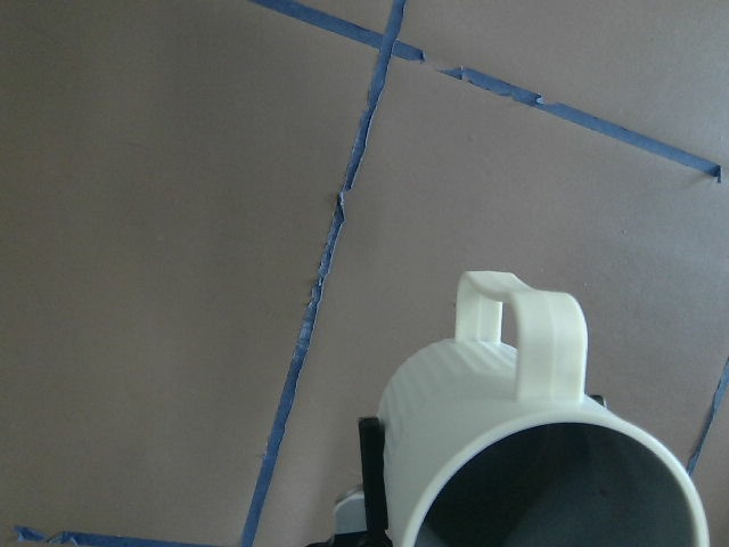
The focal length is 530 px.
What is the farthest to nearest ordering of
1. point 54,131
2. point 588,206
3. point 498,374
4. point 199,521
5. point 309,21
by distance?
point 588,206 > point 199,521 > point 309,21 > point 54,131 > point 498,374

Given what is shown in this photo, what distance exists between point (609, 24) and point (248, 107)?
0.278m

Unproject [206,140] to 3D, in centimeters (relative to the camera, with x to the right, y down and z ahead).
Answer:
(-10.4, -8.9, 34.9)

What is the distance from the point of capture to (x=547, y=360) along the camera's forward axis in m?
0.158

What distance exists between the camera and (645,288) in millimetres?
452

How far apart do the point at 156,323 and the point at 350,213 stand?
0.505 feet

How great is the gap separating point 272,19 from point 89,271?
203 millimetres

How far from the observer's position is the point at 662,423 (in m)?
0.485

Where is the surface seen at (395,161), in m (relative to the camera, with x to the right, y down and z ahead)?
(0.022, -0.083, 0.381)

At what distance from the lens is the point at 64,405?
0.359 metres

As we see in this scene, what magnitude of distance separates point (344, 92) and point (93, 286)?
212 mm

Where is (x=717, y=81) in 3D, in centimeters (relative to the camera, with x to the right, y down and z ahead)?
(28.8, -16.0, 43.1)

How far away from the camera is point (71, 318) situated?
0.349m

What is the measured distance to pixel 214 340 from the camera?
14.74 inches

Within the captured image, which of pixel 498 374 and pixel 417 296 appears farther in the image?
pixel 417 296

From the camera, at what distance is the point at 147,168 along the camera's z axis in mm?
343

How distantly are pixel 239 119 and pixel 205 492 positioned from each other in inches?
10.67

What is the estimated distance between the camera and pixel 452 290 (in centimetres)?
41.1

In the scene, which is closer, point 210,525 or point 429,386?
point 429,386

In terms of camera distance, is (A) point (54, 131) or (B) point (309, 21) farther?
(B) point (309, 21)

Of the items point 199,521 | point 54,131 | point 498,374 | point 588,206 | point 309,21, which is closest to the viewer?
point 498,374

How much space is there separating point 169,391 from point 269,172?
16.9cm

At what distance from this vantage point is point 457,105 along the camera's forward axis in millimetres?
384
